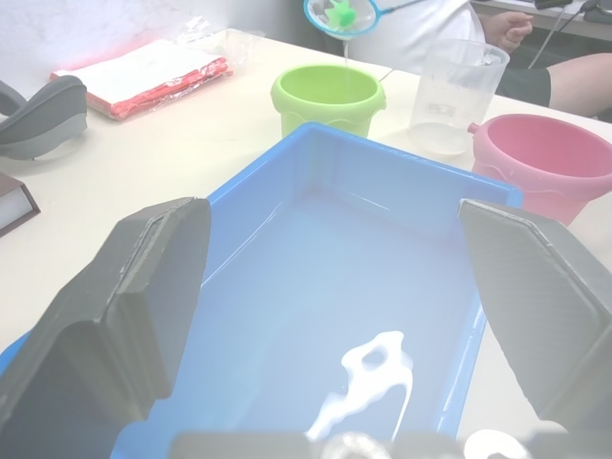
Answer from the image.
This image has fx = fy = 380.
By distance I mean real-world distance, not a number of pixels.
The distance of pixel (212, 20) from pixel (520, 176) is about 668 millimetres.
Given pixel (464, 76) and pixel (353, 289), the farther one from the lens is pixel (464, 76).
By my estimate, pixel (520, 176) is 270 millimetres from the camera.
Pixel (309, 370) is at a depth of 228 millimetres.
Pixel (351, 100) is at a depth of 390 millimetres.
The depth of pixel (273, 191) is 310 millimetres.
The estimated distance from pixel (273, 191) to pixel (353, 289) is 102 millimetres.
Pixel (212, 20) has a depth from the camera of 720 millimetres.
